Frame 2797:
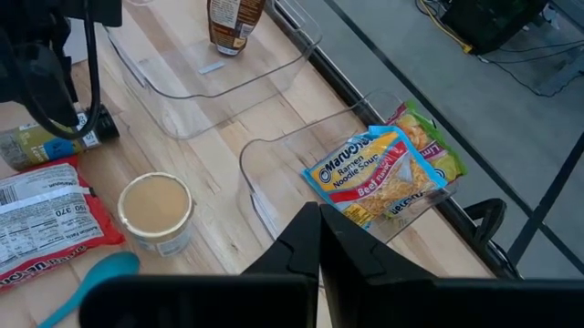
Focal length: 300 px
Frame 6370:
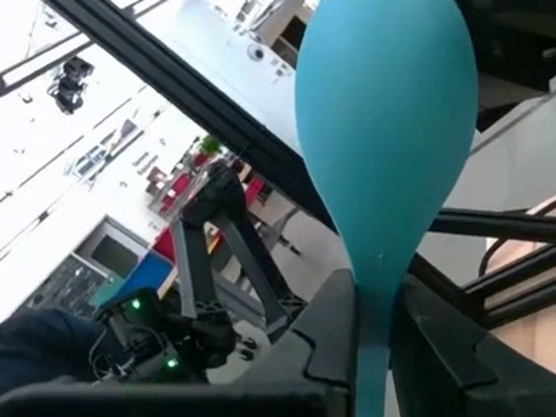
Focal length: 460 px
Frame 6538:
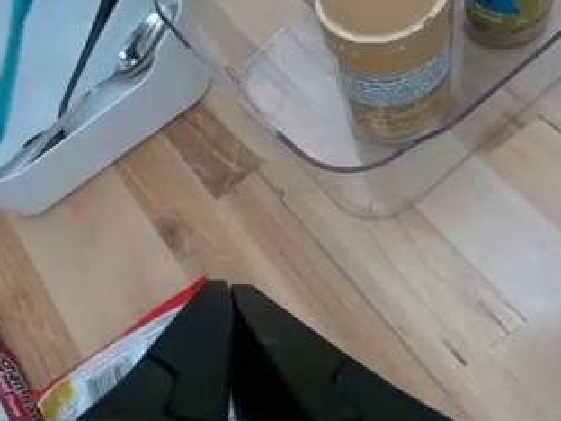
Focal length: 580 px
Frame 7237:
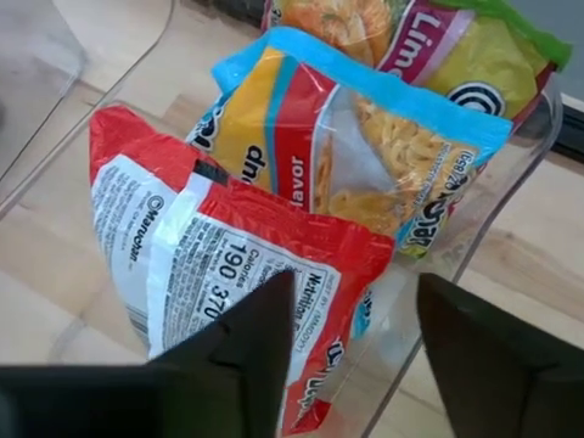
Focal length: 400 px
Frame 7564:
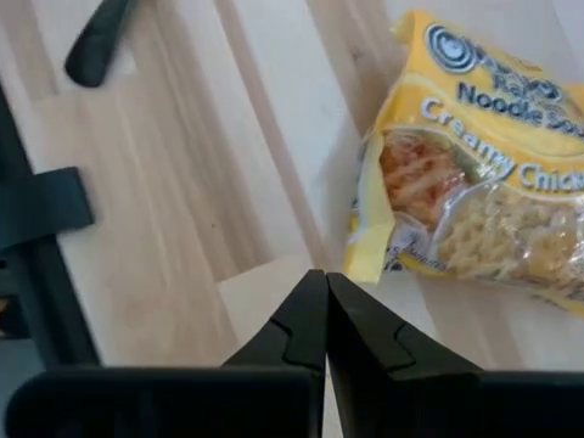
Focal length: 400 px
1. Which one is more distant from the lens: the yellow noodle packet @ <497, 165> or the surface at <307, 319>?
the yellow noodle packet @ <497, 165>
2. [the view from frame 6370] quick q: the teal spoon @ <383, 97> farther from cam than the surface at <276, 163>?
no
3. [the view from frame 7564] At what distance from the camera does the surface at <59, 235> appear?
around 16.2 centimetres
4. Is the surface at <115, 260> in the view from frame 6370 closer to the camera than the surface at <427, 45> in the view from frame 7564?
no
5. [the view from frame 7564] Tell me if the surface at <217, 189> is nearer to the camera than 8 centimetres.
no
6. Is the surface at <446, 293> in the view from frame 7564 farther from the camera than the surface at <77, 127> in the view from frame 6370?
no
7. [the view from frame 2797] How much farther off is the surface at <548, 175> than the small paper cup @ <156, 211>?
around 182.4 centimetres
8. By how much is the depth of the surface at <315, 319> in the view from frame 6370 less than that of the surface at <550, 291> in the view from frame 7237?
13.9 centimetres
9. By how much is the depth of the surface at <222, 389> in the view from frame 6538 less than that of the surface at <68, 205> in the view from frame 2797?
22.9 centimetres
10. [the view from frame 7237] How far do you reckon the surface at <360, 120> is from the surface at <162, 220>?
around 7.5 centimetres
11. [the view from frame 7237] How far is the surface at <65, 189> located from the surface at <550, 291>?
around 30.6 centimetres
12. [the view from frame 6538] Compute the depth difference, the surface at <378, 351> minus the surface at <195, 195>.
around -5.3 centimetres
